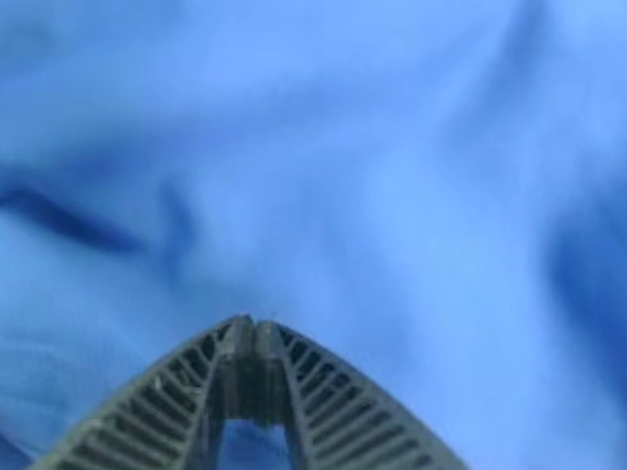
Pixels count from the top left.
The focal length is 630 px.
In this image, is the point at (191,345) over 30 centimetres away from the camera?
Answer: no
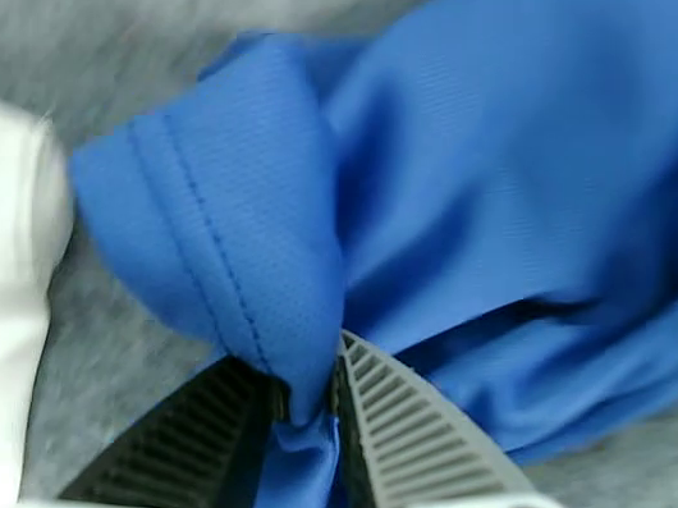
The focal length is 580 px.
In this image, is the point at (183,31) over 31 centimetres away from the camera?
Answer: no
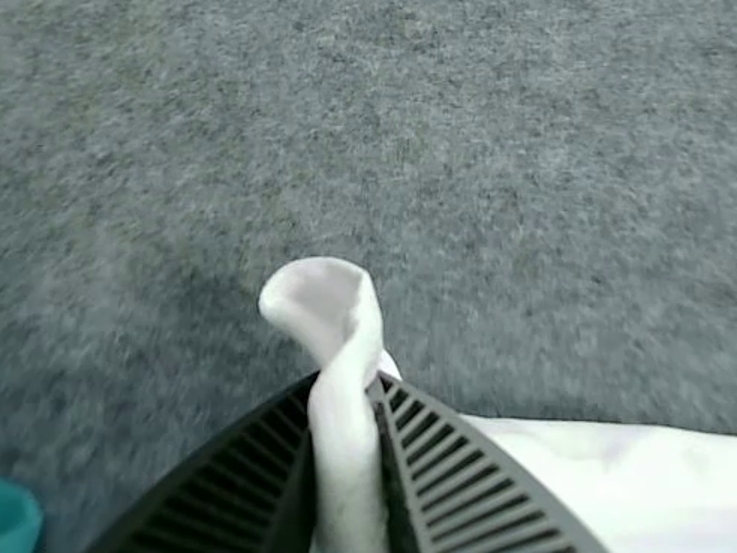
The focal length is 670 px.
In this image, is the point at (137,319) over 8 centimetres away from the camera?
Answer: yes
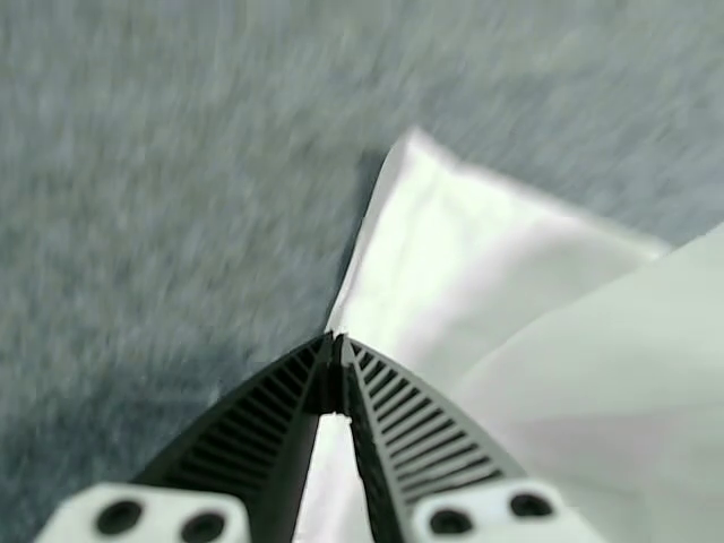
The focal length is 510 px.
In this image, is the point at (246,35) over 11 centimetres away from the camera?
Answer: yes
